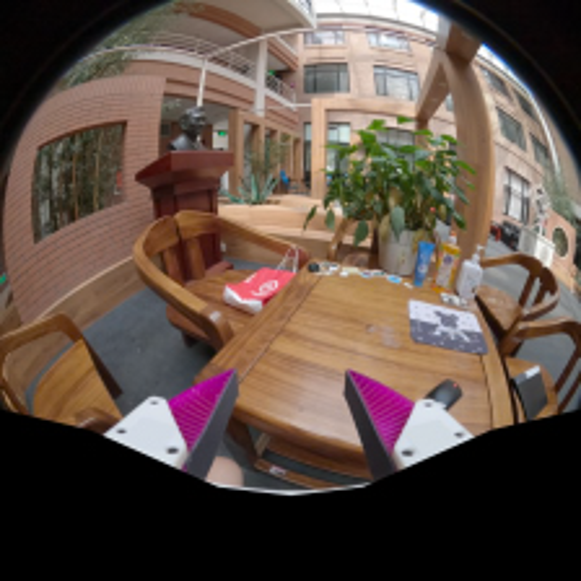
Operator: camera to the flat magazine seen at (x=444, y=325) distance pls
Robot: About 0.52 m from the camera.
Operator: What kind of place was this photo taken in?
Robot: A building's courtyard or atrium
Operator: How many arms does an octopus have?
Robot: Eight
Operator: Estimate the camera's range to the spot at (x=247, y=216).
Robot: The spot at (x=247, y=216) sits about 2.68 m away.
Operator: which is deeper the wooden table seen at (x=325, y=333) or the dark wooden lectern seen at (x=182, y=188)
Robot: The dark wooden lectern is deeper.
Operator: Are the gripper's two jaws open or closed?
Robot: Open
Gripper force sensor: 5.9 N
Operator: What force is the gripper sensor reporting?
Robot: 5.9 N
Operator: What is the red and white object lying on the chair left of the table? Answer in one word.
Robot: Bag
